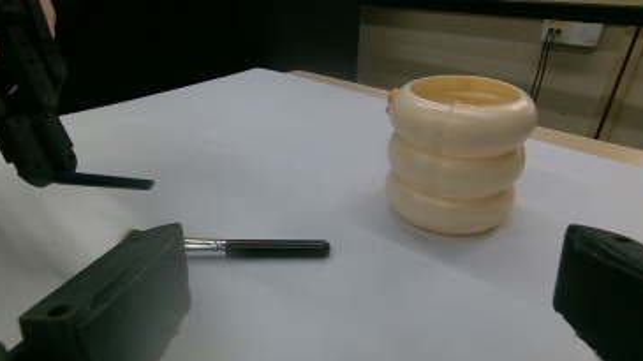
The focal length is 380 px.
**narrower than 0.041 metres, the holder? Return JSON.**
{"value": false}

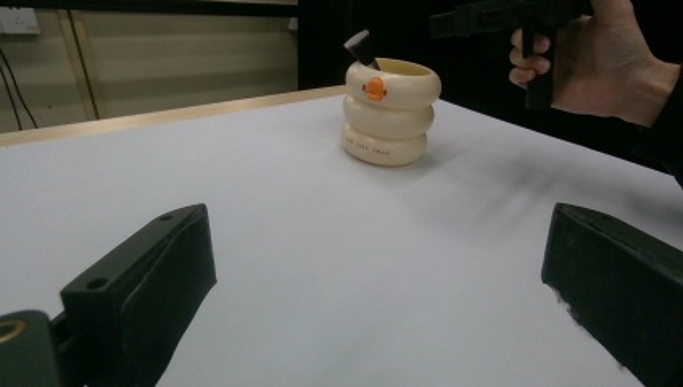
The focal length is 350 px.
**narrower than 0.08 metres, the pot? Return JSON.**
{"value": false}

